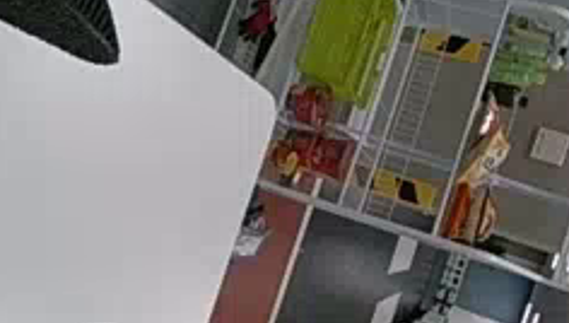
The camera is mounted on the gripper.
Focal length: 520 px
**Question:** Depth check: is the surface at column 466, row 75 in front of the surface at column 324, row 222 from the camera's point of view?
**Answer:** Yes

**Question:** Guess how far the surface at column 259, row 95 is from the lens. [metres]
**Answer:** The surface at column 259, row 95 lies at roughly 0.54 metres from the camera.

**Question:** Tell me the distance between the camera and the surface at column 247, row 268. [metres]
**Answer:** The camera sees the surface at column 247, row 268 at a depth of 2.66 metres.

